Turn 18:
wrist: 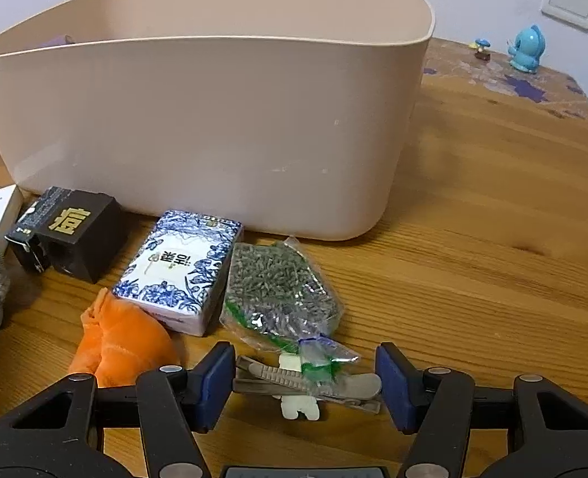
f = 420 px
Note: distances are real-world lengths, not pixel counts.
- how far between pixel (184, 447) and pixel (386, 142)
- 15.9 cm.
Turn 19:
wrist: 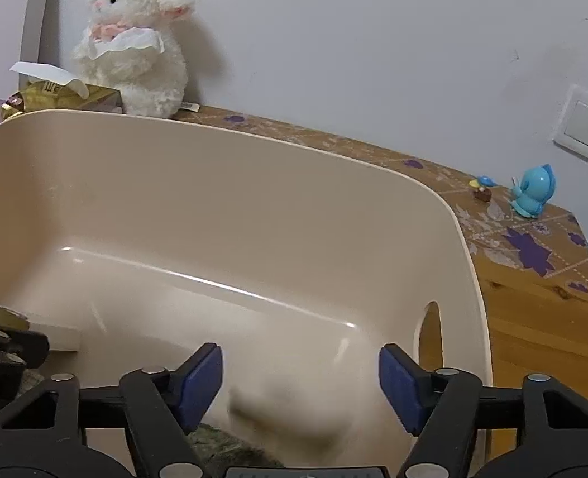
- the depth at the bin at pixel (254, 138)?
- 23.9 cm.
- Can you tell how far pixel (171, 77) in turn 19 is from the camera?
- 49.9 cm.
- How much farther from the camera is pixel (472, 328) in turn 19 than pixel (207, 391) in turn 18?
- 4.8 cm.
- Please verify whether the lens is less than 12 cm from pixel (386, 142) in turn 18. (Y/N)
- N.
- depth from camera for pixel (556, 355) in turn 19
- 29.2 cm.
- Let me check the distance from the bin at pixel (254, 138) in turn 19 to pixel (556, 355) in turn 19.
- 29.4 cm.
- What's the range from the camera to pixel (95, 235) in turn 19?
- 29.8 cm.
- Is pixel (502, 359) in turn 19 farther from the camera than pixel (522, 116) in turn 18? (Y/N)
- N.
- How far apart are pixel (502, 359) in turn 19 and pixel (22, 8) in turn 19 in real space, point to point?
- 76.6 cm.
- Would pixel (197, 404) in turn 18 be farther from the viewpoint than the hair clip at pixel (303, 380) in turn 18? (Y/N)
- N.
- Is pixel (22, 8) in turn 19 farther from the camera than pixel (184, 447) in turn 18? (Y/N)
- Y.
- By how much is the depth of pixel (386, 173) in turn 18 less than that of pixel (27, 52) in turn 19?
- 31.5 cm.
